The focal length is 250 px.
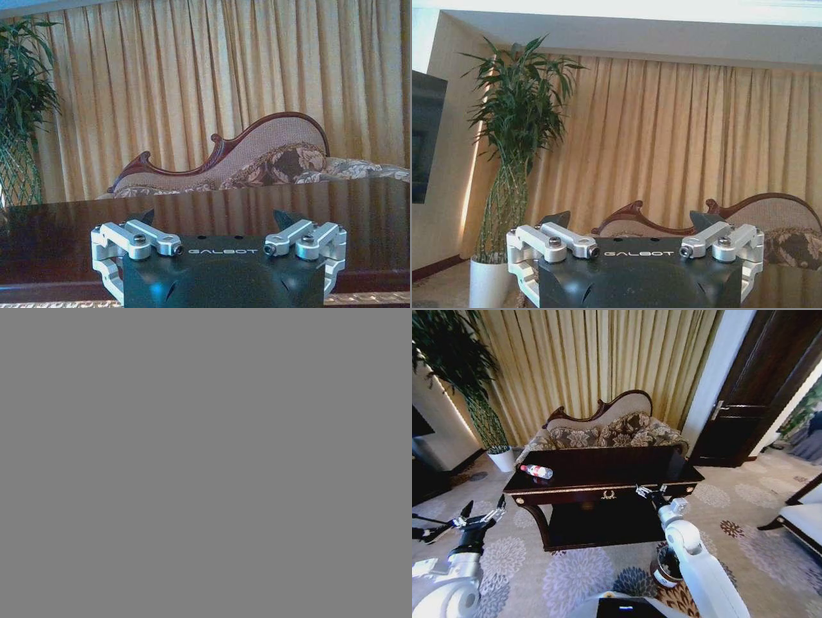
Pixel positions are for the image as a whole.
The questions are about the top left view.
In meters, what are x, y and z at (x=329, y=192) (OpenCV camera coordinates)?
(0.311, 0.089, 0.610)

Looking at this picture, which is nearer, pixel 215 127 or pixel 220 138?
pixel 220 138

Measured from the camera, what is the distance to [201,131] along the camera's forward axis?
2.436m

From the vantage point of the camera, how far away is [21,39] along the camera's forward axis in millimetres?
2020

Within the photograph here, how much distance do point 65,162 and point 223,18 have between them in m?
2.102

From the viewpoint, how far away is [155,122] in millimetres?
2472

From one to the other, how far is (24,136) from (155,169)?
1.081 m

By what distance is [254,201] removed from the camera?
1.920 feet

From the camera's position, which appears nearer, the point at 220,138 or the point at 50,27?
the point at 220,138

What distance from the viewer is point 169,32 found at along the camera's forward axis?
2.383 m

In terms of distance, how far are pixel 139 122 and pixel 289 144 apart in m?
1.487

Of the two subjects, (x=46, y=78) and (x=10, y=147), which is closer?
(x=10, y=147)

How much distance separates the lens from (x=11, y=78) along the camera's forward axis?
5.644ft

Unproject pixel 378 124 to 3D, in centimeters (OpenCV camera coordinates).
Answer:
(164.5, -28.7, 231.6)

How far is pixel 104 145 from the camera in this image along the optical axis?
100.71 inches

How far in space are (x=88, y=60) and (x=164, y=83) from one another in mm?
811

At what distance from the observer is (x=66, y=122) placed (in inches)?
100.82

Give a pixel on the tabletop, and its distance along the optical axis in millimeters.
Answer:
(58, 234), 503 millimeters
